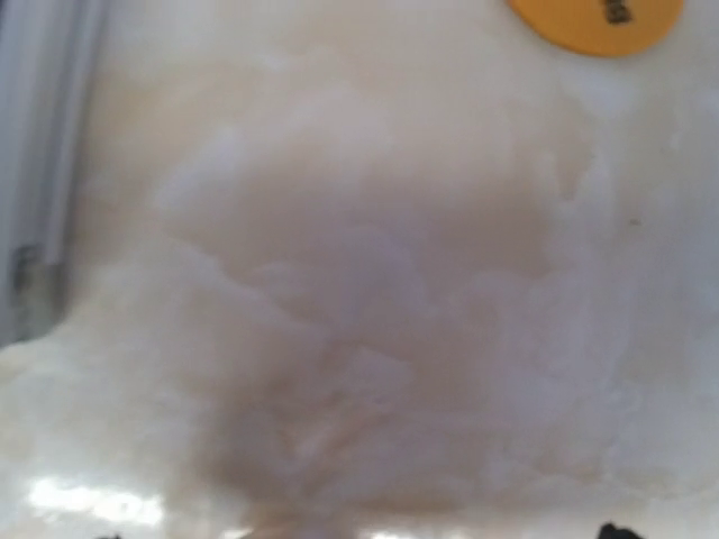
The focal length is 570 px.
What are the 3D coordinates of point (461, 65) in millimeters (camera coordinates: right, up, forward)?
(23, 43, 117)

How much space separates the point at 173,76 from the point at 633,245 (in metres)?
0.107

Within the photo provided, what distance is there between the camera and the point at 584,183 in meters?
0.120

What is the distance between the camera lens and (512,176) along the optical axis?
119 mm

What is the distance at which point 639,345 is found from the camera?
123 mm

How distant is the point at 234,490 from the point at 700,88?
0.465 ft

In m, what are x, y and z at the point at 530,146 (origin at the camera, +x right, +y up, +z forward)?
(0.038, 0.026, 0.119)

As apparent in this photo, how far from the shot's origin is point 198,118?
115 mm

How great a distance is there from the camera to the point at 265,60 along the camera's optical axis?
11.5 centimetres

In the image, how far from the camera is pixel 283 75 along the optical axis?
11.5 cm

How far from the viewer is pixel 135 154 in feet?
0.375

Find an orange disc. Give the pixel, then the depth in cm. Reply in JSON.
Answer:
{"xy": [595, 18], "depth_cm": 11.5}

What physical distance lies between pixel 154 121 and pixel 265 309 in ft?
0.150

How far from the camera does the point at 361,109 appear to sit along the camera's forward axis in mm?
116
